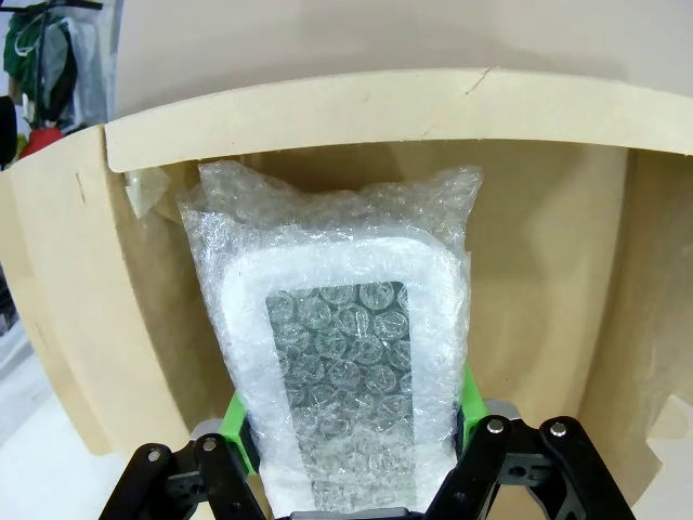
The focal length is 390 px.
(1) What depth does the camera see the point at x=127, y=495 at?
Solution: 3.0 inches, roughly.
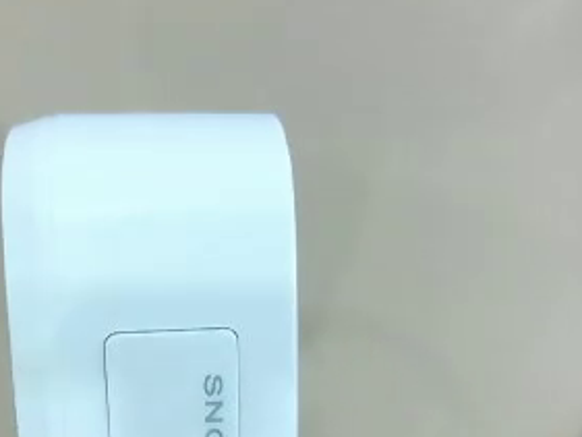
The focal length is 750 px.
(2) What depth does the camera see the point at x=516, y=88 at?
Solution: 11.1 inches, roughly.
